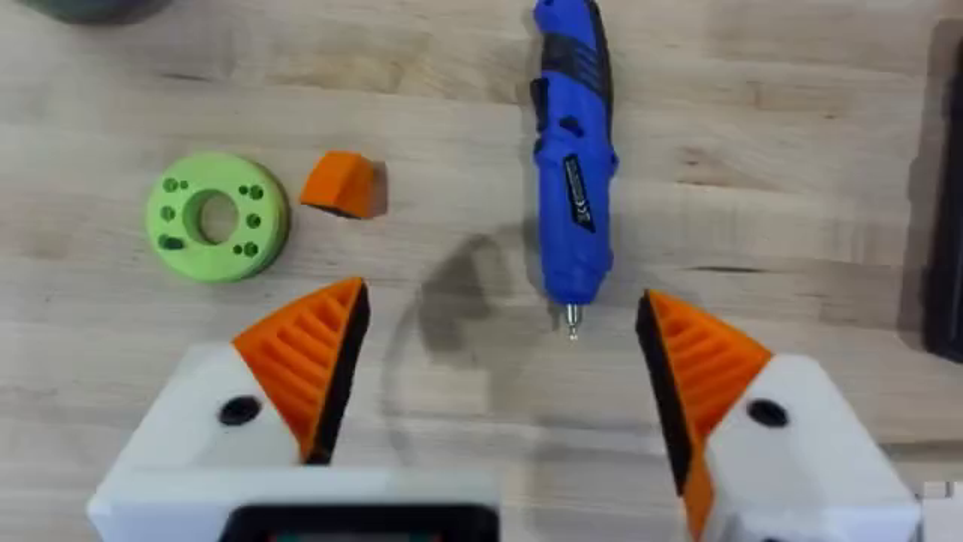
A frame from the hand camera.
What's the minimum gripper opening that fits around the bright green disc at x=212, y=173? roughly 9.1 cm
